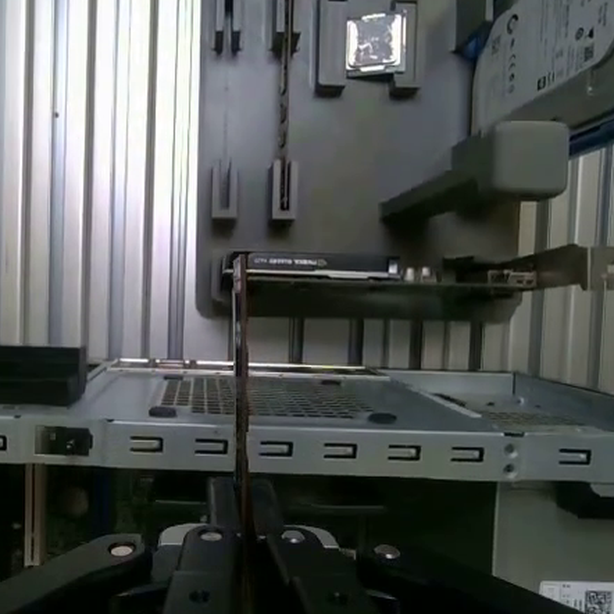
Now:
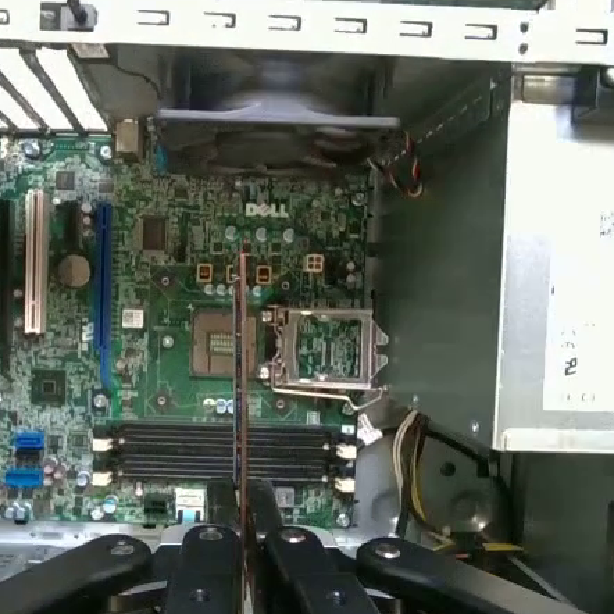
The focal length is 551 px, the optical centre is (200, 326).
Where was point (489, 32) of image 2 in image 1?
[476, 454]
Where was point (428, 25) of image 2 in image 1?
[416, 449]
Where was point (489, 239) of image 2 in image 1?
hidden
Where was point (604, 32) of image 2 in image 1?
[587, 452]
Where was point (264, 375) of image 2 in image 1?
hidden
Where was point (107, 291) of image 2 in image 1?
[105, 521]
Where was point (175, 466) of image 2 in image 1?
out of view
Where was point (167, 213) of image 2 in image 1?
hidden
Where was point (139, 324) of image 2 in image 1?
hidden
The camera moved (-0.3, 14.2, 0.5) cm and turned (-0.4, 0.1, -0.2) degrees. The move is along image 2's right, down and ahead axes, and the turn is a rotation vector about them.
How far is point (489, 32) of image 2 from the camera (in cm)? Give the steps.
Match in image 1: (476, 454)
Lens distortion: small
Without the rotation = (476, 454) rotated by (0.4, -0.1, 0.2) degrees = (474, 451)
Parallax in y = 451 - 32 = 419 px
Pixels from centre = 451 - 326 = 125 px
Depth = (focal length * move down - pixels from centre * move ahead) / parallax = (551 * 14.2 - 125 * 0.5) / 419 = (7824.2 - 62.5) / 419 = 7761.7 / 419 = 18.5 cm
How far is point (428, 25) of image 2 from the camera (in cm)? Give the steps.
Match in image 1: (416, 449)
Lens distortion: small
Without the rotation = (416, 449) rotated by (0.4, -0.1, 0.2) degrees = (414, 446)
Parallax in y = 446 - 25 = 421 px
Pixels from centre = 446 - 326 = 120 px
Depth = (focal length * move down - pixels from centre * move ahead) / parallax = (551 * 14.2 - 120 * 0.5) / 421 = (7824.2 - 60) / 421 = 7764.2 / 421 = 18.4 cm
